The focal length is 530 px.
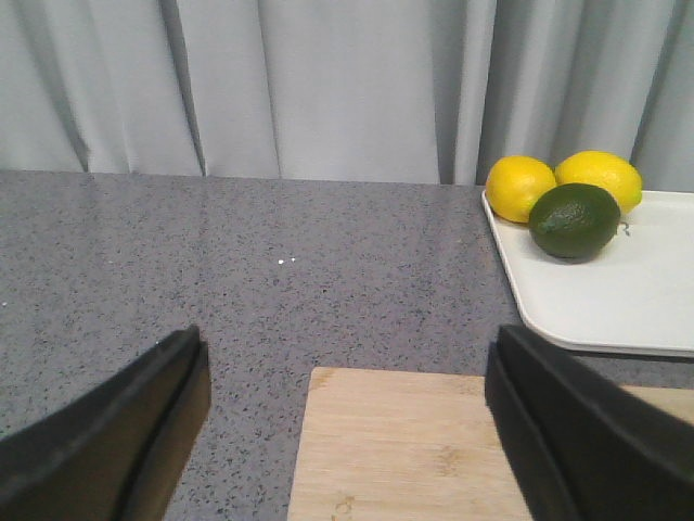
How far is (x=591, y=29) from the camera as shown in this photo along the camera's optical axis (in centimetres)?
59.4

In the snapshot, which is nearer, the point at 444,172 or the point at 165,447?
the point at 165,447

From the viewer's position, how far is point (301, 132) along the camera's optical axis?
0.613 metres

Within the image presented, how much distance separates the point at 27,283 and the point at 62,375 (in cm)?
12.6

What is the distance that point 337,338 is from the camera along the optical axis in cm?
39.1

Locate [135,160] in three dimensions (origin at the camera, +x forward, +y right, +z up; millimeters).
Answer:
(624, -249, 89)

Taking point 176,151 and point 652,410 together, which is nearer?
point 652,410

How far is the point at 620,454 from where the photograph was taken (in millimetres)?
71

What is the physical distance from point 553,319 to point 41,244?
0.452 metres

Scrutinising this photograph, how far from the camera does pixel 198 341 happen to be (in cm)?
10.7

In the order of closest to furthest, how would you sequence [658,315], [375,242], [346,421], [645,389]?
1. [346,421]
2. [645,389]
3. [658,315]
4. [375,242]

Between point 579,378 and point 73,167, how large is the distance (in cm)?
66.7

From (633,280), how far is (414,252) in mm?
188

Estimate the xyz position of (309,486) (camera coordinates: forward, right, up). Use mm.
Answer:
(270, -19, -126)

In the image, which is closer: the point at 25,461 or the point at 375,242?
the point at 25,461

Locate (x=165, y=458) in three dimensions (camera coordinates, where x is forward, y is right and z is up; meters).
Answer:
(0.091, -0.031, -0.037)

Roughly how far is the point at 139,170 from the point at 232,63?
7.03 inches

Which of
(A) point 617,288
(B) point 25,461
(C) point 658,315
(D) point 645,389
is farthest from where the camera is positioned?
(A) point 617,288

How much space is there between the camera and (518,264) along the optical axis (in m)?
0.479

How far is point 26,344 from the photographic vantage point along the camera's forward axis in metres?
0.378

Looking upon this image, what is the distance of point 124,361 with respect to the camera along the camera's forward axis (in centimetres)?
36.5

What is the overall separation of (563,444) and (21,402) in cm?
35.1

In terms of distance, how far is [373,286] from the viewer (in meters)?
0.449
